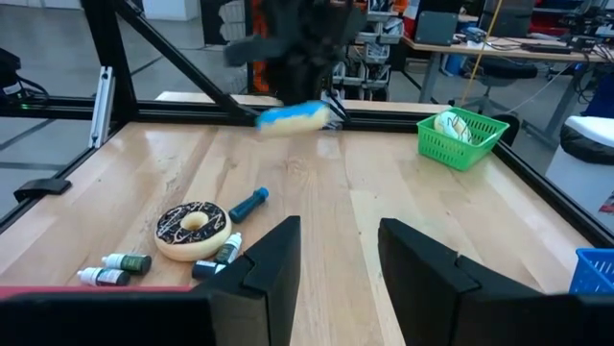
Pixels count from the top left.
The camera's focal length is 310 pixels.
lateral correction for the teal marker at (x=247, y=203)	left
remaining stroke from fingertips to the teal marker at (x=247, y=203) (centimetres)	26.6
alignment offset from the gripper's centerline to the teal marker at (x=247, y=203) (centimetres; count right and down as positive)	-8.9, 12.0
